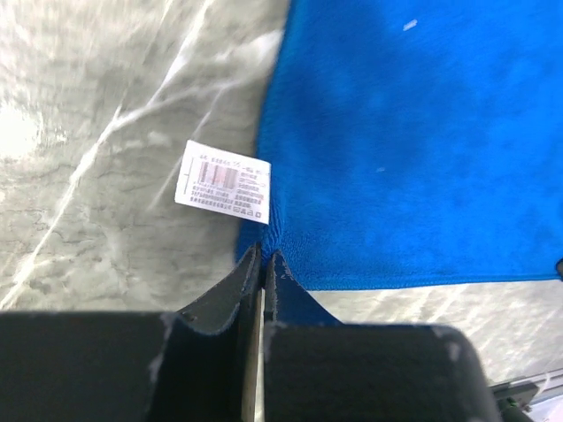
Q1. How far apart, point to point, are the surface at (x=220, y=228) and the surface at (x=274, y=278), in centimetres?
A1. ~6.9 cm

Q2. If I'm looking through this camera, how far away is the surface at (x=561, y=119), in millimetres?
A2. 235 mm, roughly.

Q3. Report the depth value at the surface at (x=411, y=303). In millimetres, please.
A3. Estimated at 270 mm.

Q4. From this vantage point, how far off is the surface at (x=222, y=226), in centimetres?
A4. Maybe 16.7 cm.

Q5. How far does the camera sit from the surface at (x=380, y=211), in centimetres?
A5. The camera is 20.3 cm from the surface at (x=380, y=211).

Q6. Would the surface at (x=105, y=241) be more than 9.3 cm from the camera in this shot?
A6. Yes

